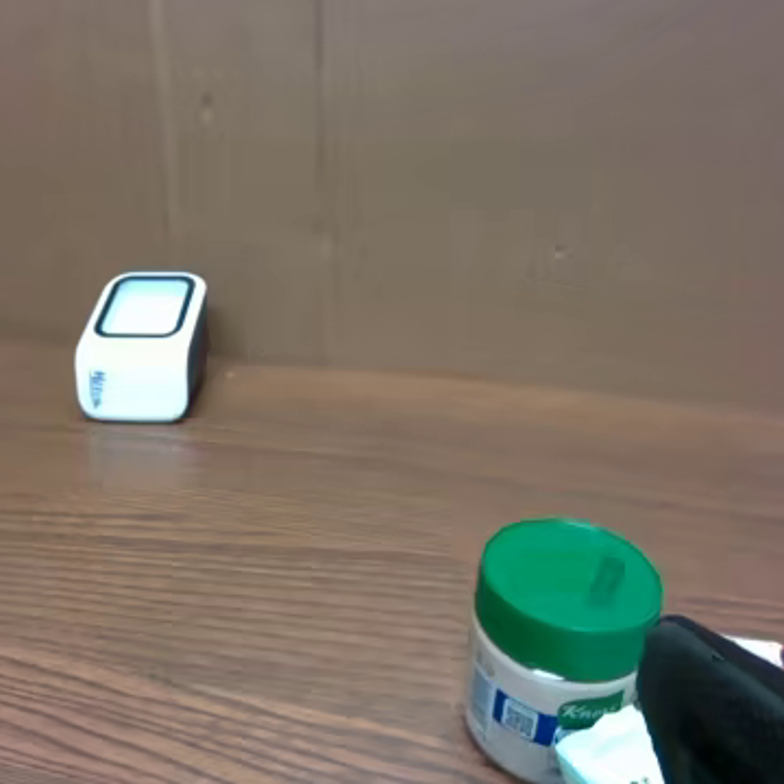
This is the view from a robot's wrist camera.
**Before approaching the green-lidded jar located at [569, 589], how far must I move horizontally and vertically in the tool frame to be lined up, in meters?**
right 0.09 meters, then down 0.10 meters

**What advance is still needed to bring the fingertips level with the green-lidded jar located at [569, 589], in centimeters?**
about 13 centimeters

